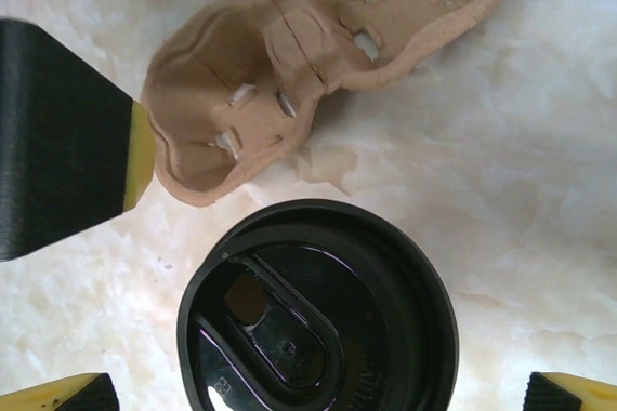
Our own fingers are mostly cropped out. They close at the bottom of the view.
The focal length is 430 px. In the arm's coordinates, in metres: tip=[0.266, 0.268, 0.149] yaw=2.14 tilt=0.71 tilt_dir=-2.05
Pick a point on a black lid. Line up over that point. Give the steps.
Black lid: pixel (317, 345)
Going straight down, the gripper lands at: (357, 375)
Gap right in the image: about -0.012 m
Gap up in the image: about 0.008 m
Image right, in the arm's axes = (cos(yaw), sin(yaw)) = (cos(2.14), sin(2.14)) = (-0.539, 0.842)
Image up, in the arm's axes = (-sin(yaw), cos(yaw)) = (-0.842, -0.539)
Move = gap right * image right + gap up * image up = -0.012 * (-0.539, 0.842) + 0.008 * (-0.842, -0.539) = (0.000, -0.014) m
New position = tip + move = (0.266, 0.268) + (0.000, -0.014) = (0.266, 0.254) m
Length of the move = sqrt(0.000^2 + (-0.014)^2) = 0.014 m
Lined up to begin with (within 0.02 m)? 0.014 < 0.02, so yes
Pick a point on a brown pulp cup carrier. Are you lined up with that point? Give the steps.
Brown pulp cup carrier: pixel (236, 85)
Going straight down, the gripper lands at: (357, 375)
Gap right in the image: about -0.109 m
Gap up in the image: about 0.154 m
Image right, in the arm's axes = (cos(yaw), sin(yaw)) = (cos(2.14), sin(2.14)) = (-0.539, 0.842)
Image up, in the arm's axes = (-sin(yaw), cos(yaw)) = (-0.842, -0.539)
Move = gap right * image right + gap up * image up = -0.109 * (-0.539, 0.842) + 0.154 * (-0.842, -0.539) = (-0.071, -0.175) m
New position = tip + move = (0.266, 0.268) + (-0.071, -0.175) = (0.195, 0.093) m
Length of the move = sqrt((-0.071)^2 + (-0.175)^2) = 0.189 m
Lined up (within 0.02 m)? 0.189 >= 0.02, so no
